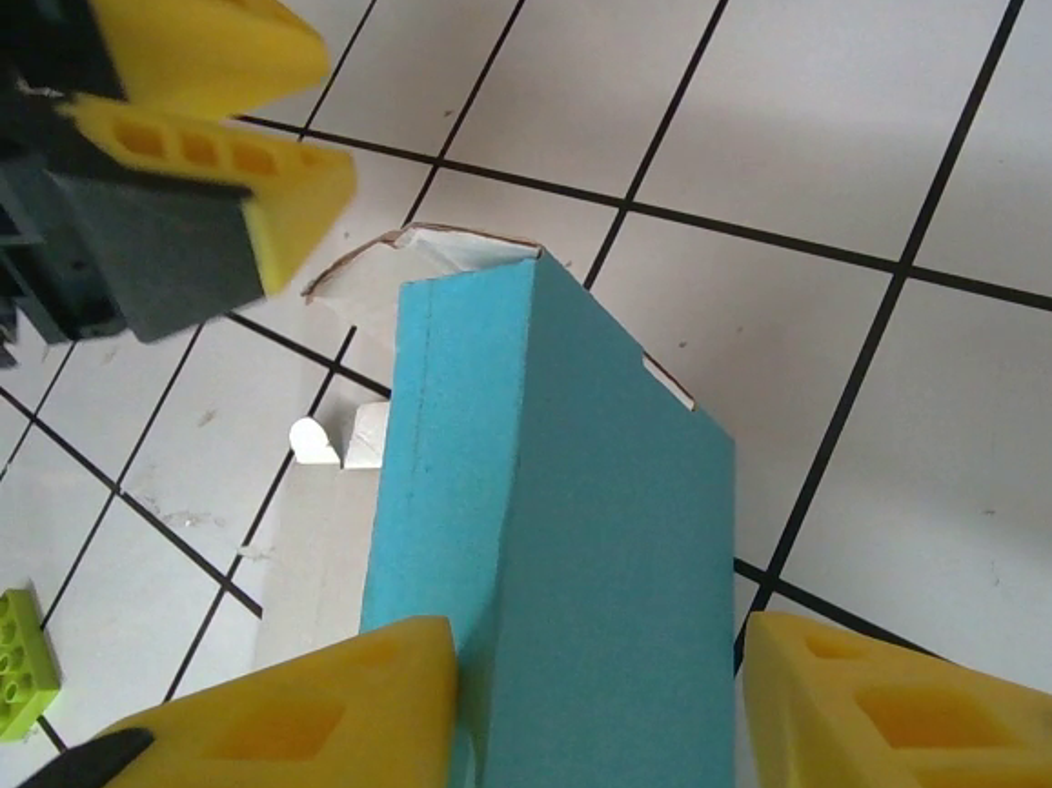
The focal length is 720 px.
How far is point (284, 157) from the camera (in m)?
0.175
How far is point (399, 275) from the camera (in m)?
0.126
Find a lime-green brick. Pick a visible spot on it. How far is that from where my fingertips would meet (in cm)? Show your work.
Where the fingertips would meet: pixel (597, 655), depth: about 9.3 cm
Lime-green brick: pixel (30, 683), depth: about 31.9 cm
Ahead = object depth - fingertip depth = 31.9 - 9.3 = 22.6 cm
Right of the fingertips: about -24.9 cm
Down from the fingertips: about 9.7 cm
Straight-line distance = sqrt(ahead^2 + right^2 + down^2) = sqrt(22.6^2 + (-24.9)^2 + 9.7^2) = 35.0 cm
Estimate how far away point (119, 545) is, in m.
0.334
